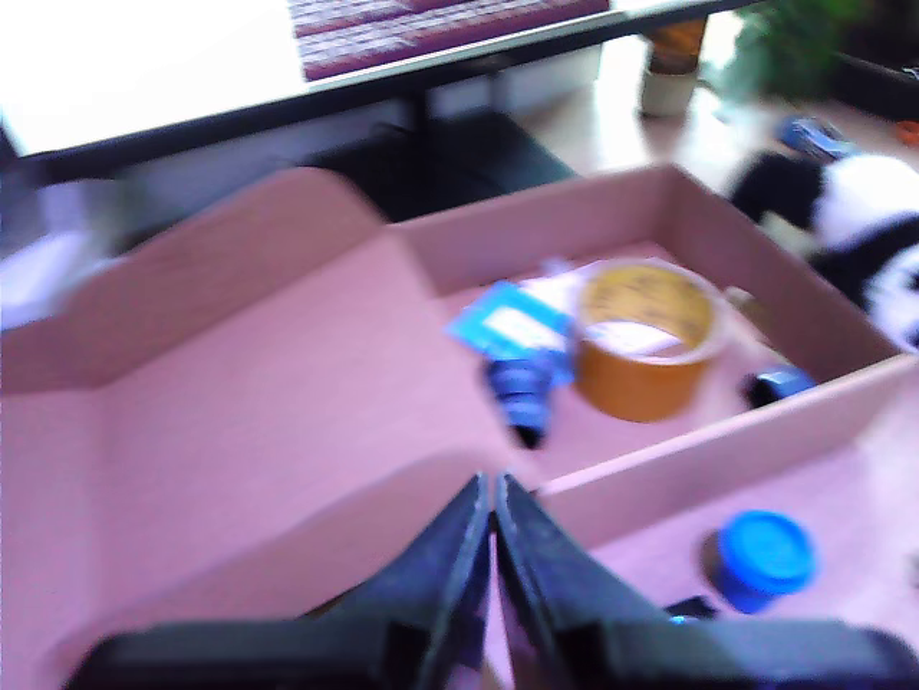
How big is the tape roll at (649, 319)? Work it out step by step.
Actual span ≈ 9.6 cm
Opposite edges: (650, 260), (650, 420)
Span in pixels = 420 - 260 = 160 px
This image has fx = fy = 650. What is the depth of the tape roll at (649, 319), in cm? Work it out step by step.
Distance from the camera = focal length * actual span / span in pixels = 650 * 9.6 / 160 = 39.0 cm
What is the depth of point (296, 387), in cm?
34.4
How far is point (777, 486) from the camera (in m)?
0.35
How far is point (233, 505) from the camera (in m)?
0.32
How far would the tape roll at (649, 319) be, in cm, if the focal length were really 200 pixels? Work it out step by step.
Distance from the camera = focal length * actual span / span in pixels = 200 * 9.6 / 160 = 12.0 cm
